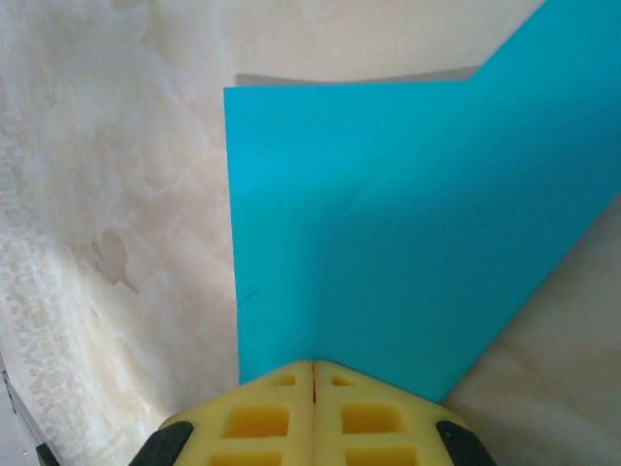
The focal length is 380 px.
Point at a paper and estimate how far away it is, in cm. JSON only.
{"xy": [388, 214], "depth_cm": 6.7}
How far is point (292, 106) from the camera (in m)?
0.076
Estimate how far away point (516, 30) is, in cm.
5.0
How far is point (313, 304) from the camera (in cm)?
8.4
